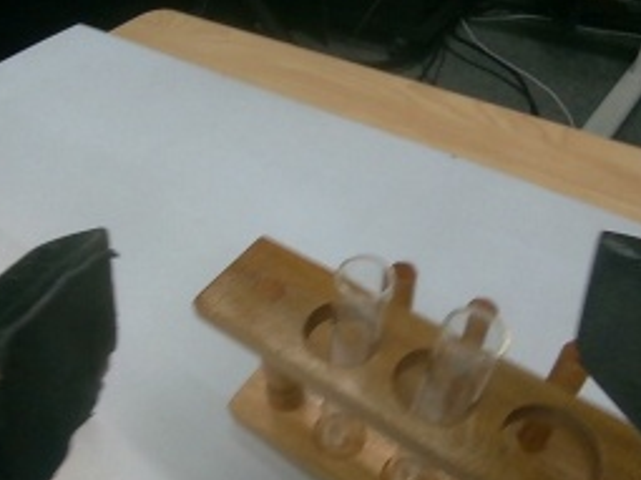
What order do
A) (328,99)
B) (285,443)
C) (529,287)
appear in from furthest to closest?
(328,99)
(529,287)
(285,443)

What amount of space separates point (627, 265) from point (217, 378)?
19.9 cm

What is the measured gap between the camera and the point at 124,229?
316 mm

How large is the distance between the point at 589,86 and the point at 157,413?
5.308ft

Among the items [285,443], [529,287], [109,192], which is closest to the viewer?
[285,443]

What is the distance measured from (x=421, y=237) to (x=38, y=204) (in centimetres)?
23.7

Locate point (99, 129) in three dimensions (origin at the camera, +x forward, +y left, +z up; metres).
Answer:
(0.392, 0.163, 0.081)

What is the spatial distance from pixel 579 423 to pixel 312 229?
191 mm

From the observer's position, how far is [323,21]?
4.981 ft

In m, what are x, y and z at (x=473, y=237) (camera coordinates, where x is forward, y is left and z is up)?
(0.299, -0.082, 0.001)

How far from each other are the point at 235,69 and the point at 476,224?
0.28 meters

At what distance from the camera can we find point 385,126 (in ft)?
1.34

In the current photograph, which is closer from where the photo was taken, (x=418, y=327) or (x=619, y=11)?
(x=418, y=327)

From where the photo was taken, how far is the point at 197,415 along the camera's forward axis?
0.23 metres

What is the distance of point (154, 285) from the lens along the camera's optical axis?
11.26 inches

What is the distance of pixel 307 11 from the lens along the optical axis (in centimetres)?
151.3

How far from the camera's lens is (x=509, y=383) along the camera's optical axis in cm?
14.6

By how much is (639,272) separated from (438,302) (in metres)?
0.20

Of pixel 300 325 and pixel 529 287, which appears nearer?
pixel 300 325

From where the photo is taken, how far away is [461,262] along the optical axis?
0.29m

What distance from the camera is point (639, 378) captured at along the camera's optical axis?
0.258ft

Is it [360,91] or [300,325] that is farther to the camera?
[360,91]

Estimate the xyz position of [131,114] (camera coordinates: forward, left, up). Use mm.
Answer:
(403, 143, 95)
